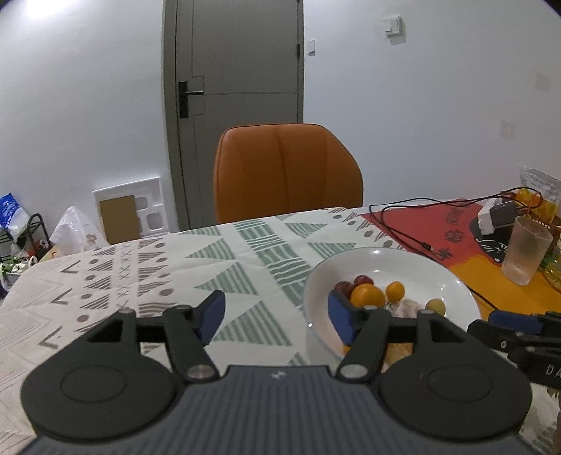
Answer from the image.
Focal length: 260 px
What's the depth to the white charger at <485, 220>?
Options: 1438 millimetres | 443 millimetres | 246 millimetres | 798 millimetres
443 millimetres
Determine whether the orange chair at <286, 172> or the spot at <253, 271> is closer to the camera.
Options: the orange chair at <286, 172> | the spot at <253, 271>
the spot at <253, 271>
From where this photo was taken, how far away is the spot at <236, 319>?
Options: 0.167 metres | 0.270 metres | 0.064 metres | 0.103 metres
0.270 metres
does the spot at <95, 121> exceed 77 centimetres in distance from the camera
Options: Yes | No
Yes
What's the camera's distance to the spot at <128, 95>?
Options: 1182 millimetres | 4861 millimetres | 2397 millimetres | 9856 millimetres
1182 millimetres
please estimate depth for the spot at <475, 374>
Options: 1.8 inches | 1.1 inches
1.8 inches
